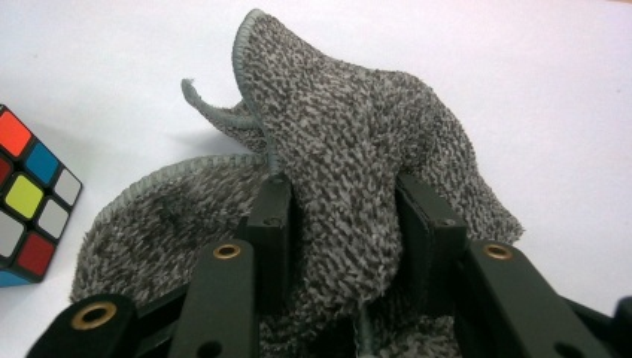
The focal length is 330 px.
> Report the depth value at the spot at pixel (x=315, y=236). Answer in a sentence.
The spot at pixel (x=315, y=236) is at a depth of 3.2 inches.
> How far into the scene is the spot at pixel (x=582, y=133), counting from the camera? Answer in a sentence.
The estimated depth of the spot at pixel (x=582, y=133) from the camera is 7.1 inches.
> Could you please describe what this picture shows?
A black two-fingered gripper is holding a fuzzy grey cloth over a white surface, with part of a colourful puzzle cube visible at the left edge.
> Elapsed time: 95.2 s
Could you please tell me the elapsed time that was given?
95.2 s
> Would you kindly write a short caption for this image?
A robot gripper grasps a crumpled grey cloth beside a puzzle cube.
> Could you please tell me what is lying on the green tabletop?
The surface is white, not green; a cloth and a puzzle cube are on it.
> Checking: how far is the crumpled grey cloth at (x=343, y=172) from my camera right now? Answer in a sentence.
Seen from the camera, the crumpled grey cloth at (x=343, y=172) lies at a depth of 3.4 inches.
